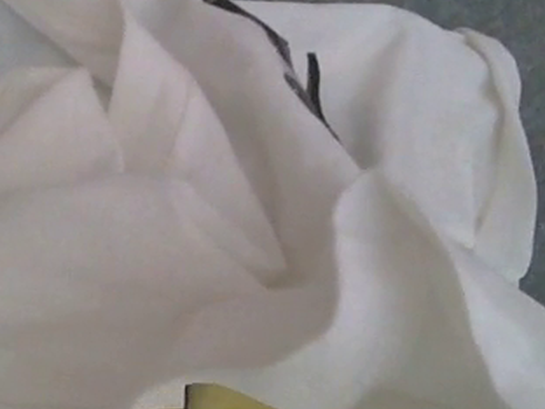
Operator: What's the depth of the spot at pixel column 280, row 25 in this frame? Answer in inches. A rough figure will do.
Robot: 12 inches
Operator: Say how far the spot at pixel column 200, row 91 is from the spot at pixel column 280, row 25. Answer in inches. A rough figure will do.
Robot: 4 inches
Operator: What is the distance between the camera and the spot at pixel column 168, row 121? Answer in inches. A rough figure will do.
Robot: 9 inches
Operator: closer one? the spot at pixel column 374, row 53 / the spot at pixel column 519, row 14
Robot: the spot at pixel column 374, row 53
